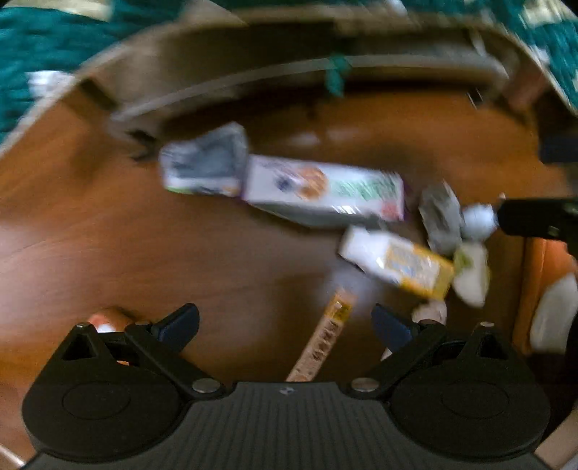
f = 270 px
Which has the larger depth value, the long white box seen at 325,189 or the brown wooden floor seen at 108,235?
Answer:
The brown wooden floor
What depth would a depth sensor at the camera report for the thin orange wrapper strip seen at 325,340?
Answer:
Approx. 31.3 centimetres
Tell me the distance from the viewpoint to the surface at 139,70.
Answer:
Approx. 21.3 centimetres
Along the viewing direction, how far away is the grey crumpled wrapper seen at 206,162?
Answer:
Approx. 30.7 centimetres
